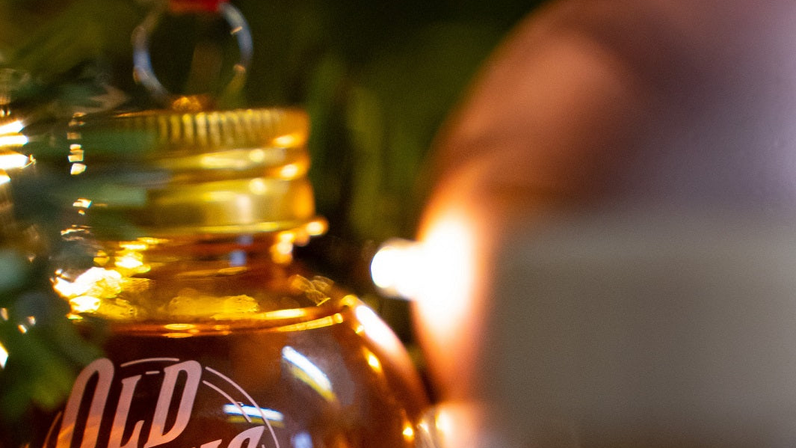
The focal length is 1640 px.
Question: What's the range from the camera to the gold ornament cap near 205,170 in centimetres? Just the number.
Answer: 20.2

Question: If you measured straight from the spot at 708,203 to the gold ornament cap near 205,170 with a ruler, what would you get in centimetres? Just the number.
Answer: 6.3

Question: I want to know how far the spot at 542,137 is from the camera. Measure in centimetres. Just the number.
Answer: 21.5

